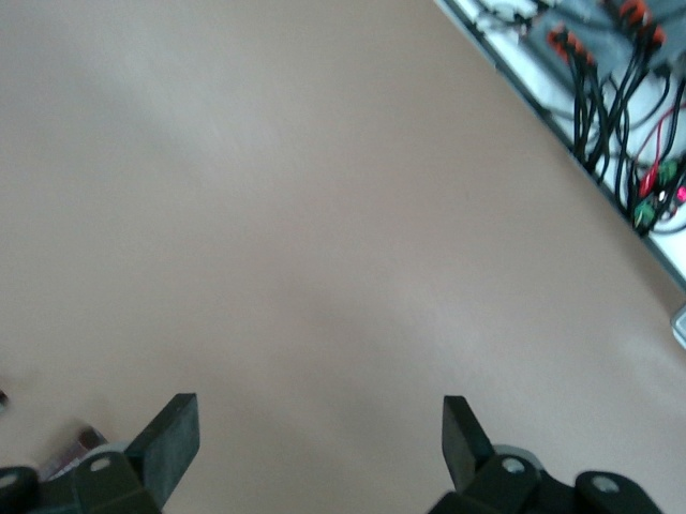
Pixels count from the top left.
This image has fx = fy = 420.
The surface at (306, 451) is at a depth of 474 millimetres.
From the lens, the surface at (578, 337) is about 503 millimetres away.
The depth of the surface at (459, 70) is 444 millimetres.
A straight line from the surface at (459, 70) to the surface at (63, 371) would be 524 millimetres long.
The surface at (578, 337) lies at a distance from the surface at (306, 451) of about 353 millimetres.
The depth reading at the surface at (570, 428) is 517 millimetres.
